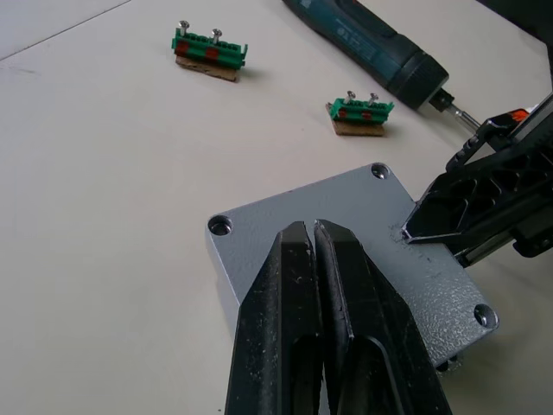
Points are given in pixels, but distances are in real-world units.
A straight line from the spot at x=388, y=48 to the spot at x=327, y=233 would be 23.6 cm long.
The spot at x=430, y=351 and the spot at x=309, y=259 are 6.6 cm apart.
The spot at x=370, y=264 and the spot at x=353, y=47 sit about 25.1 cm from each other.
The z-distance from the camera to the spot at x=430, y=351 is 10.9 cm.
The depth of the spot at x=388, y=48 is 26.4 cm.
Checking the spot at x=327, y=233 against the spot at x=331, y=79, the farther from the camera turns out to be the spot at x=331, y=79.
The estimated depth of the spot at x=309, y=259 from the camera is 7.3 cm.
